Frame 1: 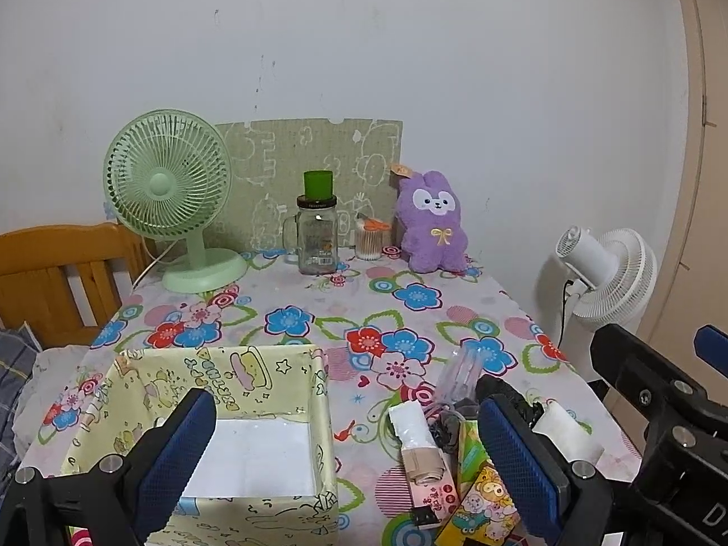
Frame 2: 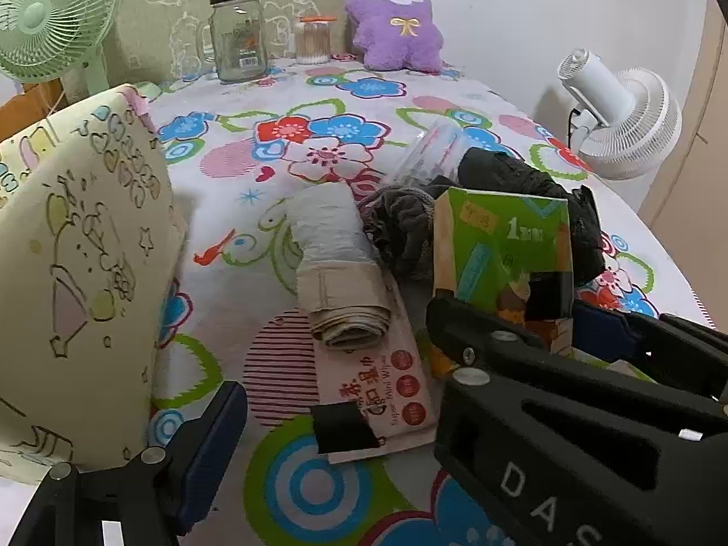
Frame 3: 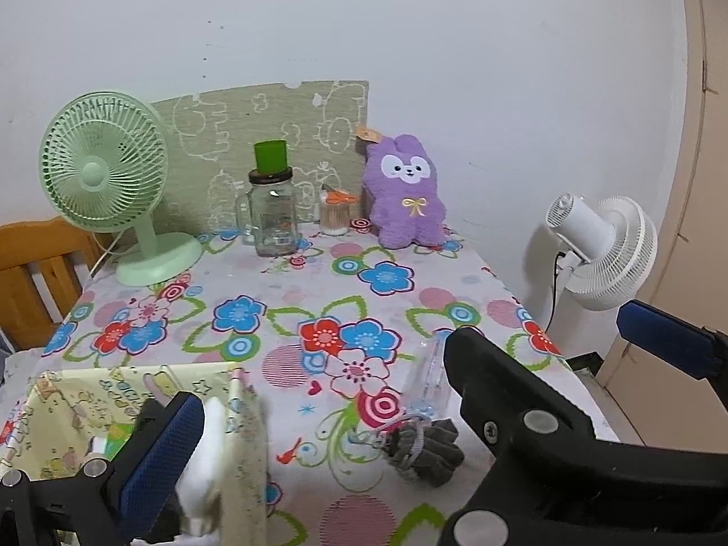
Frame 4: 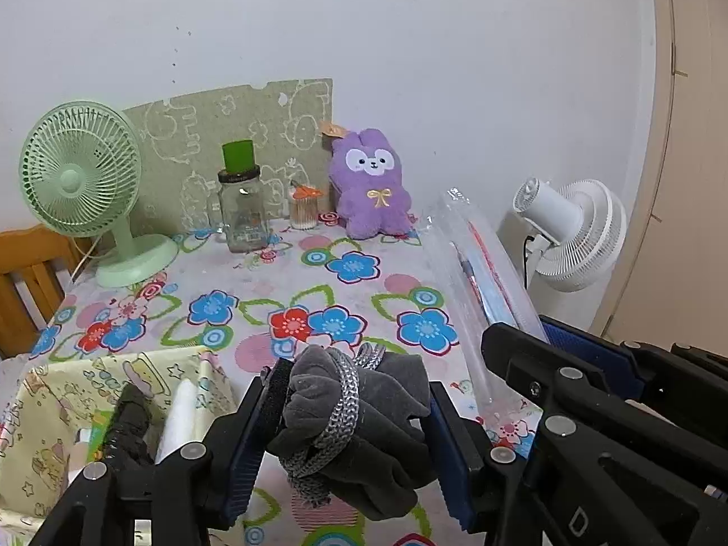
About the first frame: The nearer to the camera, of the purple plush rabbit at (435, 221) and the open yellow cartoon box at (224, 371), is the open yellow cartoon box.
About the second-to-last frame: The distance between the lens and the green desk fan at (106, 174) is 36.2 cm.
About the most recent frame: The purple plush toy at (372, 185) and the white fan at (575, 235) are 48.3 cm apart.
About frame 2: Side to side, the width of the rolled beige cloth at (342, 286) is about 3.7 cm.
